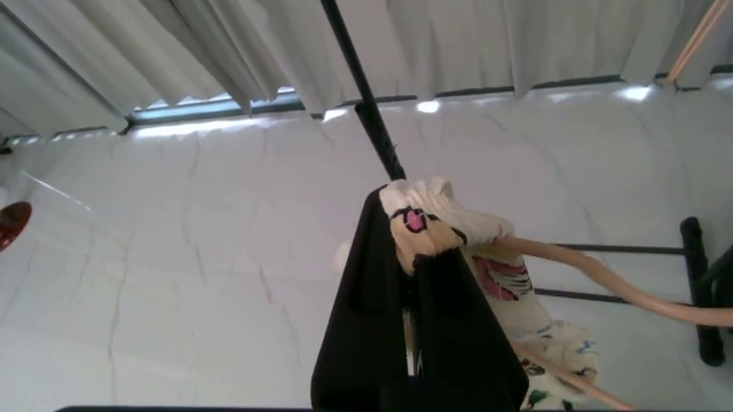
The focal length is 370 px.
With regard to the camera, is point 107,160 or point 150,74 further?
point 107,160

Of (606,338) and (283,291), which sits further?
(283,291)

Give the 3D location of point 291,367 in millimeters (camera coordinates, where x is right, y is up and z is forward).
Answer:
(-250, -539, 1244)

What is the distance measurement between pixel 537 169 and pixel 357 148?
749 millimetres

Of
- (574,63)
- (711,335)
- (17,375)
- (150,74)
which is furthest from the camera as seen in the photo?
(150,74)

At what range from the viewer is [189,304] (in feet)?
4.93

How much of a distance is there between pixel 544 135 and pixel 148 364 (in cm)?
174.3

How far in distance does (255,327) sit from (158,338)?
439 millimetres

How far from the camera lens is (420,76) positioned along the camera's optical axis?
5.158ft

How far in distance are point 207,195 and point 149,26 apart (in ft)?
2.69

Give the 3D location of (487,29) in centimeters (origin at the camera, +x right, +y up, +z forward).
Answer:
(45.0, 66.4, 136.6)

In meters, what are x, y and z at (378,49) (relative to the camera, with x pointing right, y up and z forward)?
(0.053, 0.656, 1.531)

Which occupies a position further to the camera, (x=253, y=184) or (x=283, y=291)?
(x=253, y=184)

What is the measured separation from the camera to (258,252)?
5.062 feet

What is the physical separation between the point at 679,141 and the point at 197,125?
87.75 inches

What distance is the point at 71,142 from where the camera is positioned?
248.4 centimetres

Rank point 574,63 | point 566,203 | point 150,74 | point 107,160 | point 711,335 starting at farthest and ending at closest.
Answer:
point 107,160
point 150,74
point 574,63
point 566,203
point 711,335

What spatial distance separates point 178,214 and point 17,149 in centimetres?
188.8

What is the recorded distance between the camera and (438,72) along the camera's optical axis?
1.57 m

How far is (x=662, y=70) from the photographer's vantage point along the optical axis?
4.252ft

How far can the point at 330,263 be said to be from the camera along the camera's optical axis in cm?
137.5

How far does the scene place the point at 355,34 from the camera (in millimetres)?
1488

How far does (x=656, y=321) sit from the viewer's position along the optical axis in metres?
0.98
